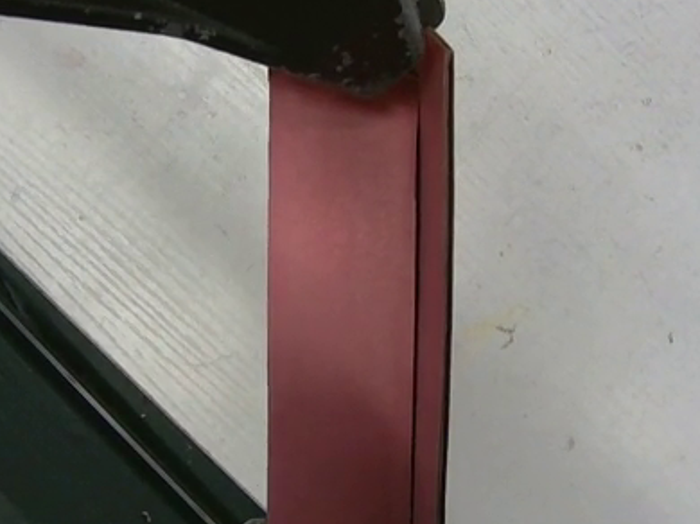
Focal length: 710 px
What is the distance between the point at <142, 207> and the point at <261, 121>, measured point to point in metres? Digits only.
0.053
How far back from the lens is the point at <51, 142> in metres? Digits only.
0.250
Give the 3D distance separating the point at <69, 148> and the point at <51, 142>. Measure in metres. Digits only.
0.007
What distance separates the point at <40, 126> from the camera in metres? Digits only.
0.250
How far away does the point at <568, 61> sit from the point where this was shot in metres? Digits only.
0.260
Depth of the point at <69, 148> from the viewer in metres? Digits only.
0.251
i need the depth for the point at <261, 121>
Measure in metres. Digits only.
0.254
